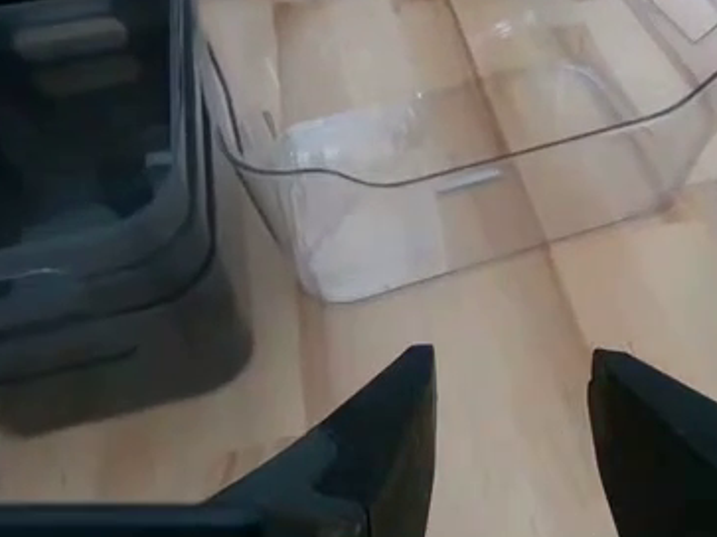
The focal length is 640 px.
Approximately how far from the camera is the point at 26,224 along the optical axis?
1.294 ft

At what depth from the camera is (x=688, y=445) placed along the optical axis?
6.6 cm

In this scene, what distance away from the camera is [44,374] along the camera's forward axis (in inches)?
10.77

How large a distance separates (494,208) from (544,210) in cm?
2.8

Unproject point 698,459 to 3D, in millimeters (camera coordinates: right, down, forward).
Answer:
(36, 21, 64)

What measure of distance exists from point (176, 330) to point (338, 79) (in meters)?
0.25

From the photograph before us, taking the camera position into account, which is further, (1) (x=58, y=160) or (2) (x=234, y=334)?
(1) (x=58, y=160)

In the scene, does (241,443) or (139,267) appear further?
(241,443)

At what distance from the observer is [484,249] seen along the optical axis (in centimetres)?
34.8

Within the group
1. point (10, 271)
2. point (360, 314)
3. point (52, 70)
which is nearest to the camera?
point (10, 271)

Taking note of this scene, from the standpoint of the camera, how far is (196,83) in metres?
0.29

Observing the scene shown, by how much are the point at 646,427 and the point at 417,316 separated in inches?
9.84

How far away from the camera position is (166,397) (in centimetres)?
31.4

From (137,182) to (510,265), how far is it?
22.7 cm

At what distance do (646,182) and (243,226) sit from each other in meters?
0.23

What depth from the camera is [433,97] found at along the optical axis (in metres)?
0.43

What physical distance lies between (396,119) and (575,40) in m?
0.15

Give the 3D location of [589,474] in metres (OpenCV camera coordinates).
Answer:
(0.100, 0.090, 0.267)

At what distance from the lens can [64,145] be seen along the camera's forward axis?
40.7 cm

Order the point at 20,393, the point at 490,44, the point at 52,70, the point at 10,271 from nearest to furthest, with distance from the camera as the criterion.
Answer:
the point at 10,271 → the point at 20,393 → the point at 52,70 → the point at 490,44

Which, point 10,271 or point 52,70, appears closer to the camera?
point 10,271

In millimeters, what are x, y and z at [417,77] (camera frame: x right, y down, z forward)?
(43, -133, 446)

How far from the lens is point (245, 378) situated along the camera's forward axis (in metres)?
0.32
